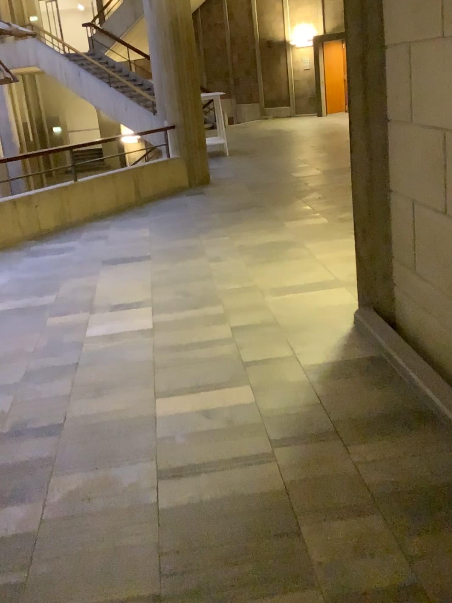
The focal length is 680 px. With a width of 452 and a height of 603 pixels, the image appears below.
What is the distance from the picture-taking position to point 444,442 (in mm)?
2897

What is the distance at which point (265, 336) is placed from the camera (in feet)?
13.8

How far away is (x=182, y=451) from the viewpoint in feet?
9.95

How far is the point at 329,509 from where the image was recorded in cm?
255

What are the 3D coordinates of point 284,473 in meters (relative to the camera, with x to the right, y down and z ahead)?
(0.24, 0.69, 2.79)

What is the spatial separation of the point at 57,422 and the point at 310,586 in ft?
5.36

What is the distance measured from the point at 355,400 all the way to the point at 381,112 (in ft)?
5.43

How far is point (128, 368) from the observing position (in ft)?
12.9

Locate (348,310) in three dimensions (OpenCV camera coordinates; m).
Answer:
(0.81, 0.06, 4.51)

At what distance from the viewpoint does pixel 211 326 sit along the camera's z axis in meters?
4.43

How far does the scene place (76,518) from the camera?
2.65 m

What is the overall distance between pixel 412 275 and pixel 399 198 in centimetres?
43

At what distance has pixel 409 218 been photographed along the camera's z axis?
366cm

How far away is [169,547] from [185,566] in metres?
0.12

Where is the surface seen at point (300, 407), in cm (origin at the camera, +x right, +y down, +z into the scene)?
(36, 50, 331)

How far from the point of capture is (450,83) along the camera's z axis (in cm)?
288

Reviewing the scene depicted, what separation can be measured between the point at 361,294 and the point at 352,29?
1.63 m
